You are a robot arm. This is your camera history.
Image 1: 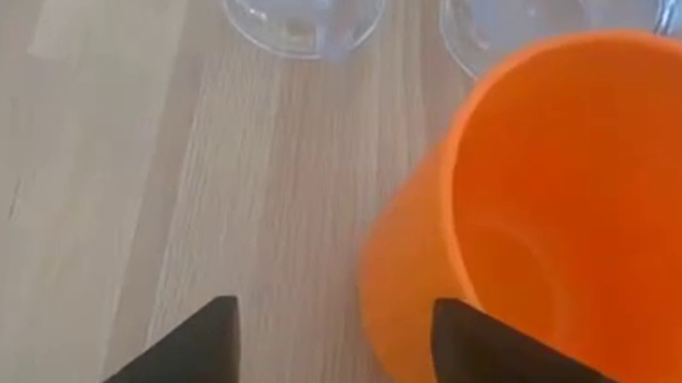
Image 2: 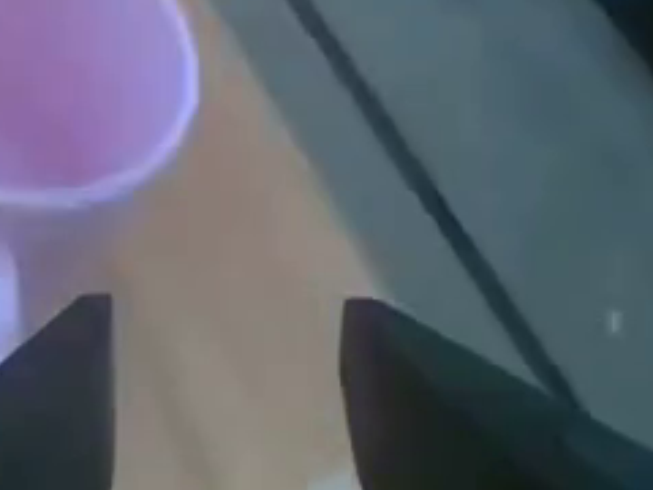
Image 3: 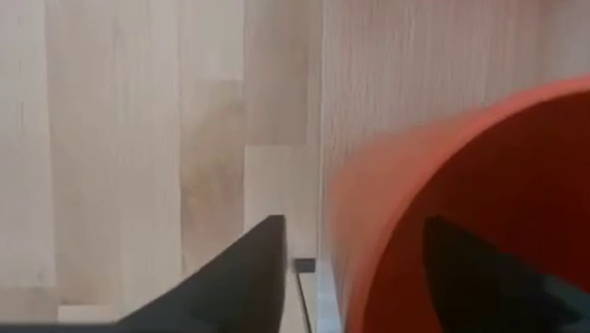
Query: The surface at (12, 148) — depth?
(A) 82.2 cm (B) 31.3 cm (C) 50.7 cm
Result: B
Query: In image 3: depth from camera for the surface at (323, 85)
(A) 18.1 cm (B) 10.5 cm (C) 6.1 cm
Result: A
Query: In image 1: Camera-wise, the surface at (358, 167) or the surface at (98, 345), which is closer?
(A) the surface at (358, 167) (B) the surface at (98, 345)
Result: B
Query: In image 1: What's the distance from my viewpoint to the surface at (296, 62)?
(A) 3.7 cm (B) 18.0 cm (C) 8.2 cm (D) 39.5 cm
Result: D
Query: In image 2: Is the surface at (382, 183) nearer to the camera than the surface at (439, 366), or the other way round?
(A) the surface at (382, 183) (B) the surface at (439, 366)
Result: B
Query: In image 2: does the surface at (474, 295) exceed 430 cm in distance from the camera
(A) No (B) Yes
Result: A
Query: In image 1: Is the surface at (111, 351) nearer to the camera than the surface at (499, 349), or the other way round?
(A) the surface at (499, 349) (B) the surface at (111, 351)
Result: A
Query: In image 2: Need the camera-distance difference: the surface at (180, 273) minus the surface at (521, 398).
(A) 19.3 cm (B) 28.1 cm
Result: A
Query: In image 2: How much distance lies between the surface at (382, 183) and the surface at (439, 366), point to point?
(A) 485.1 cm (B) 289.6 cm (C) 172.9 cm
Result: C
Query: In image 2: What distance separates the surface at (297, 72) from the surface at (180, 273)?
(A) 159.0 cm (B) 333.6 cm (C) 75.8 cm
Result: A
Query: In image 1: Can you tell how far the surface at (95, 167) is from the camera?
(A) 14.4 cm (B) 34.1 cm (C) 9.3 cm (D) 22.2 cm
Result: B
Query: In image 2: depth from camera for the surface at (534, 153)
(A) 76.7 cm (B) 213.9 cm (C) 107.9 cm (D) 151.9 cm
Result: B
